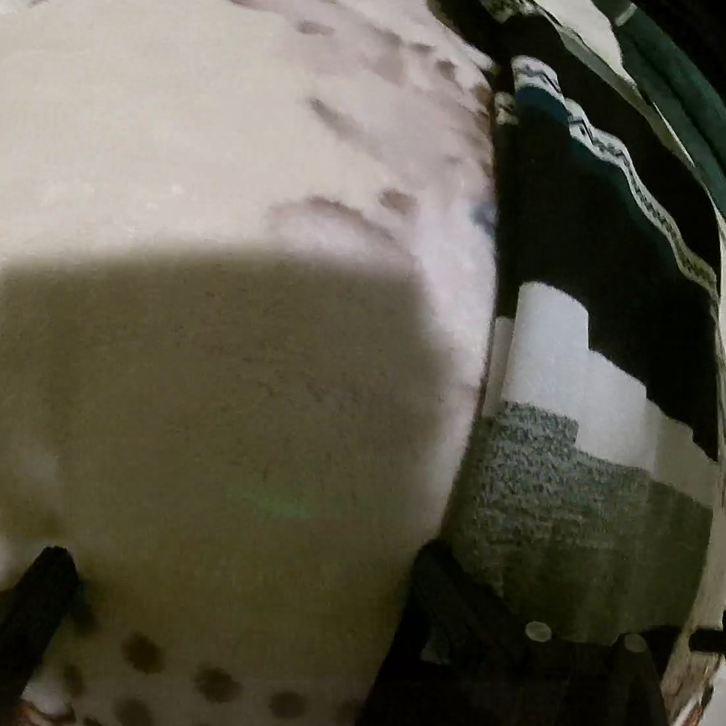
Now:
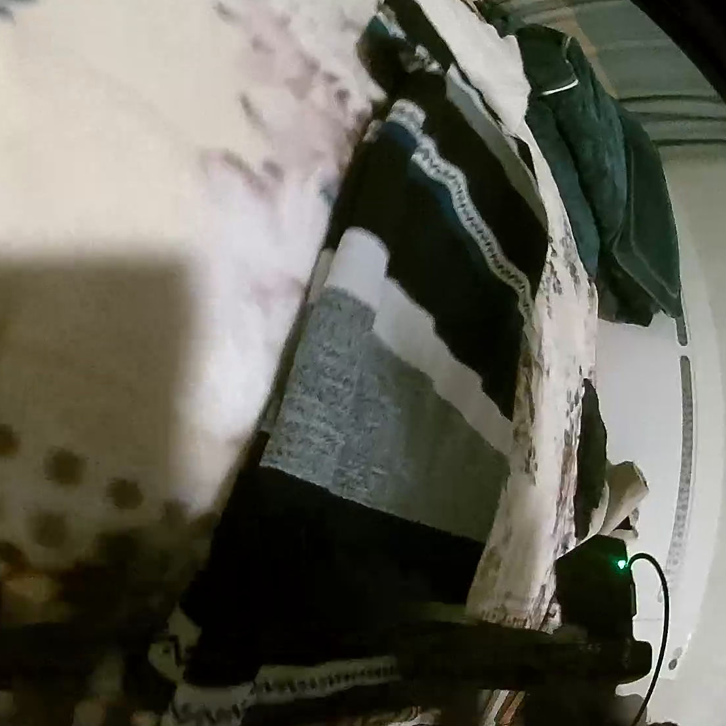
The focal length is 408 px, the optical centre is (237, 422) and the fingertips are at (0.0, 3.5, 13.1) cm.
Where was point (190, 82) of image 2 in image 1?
[229, 96]
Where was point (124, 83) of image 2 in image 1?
[133, 125]
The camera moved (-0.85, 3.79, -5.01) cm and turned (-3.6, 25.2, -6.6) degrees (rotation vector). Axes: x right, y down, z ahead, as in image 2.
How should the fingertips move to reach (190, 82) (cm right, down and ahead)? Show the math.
Same point in image 1: (229, 96)
Lens distortion: too large to triangulate
Estimated depth ≈ 13.0 cm
Right of the camera ≈ -2.1 cm
Down from the camera ≈ -14.8 cm
From the fingertips = (right, down, depth) - fingertips = (-2.1, -14.8, 13.0) - (0.0, 3.5, 13.1) = (-2.1, -18.3, -0.1) cm
Between the fingers? no
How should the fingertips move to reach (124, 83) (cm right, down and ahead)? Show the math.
Same point in image 1: (133, 125)
Lens distortion: too large to triangulate
Estimated depth ≈ 11.5 cm
Right of the camera ≈ -4.5 cm
Down from the camera ≈ -13.5 cm
From the fingertips = (right, down, depth) - fingertips = (-4.5, -13.5, 11.5) - (0.0, 3.5, 13.1) = (-4.5, -17.0, -1.6) cm
Between the fingers? no
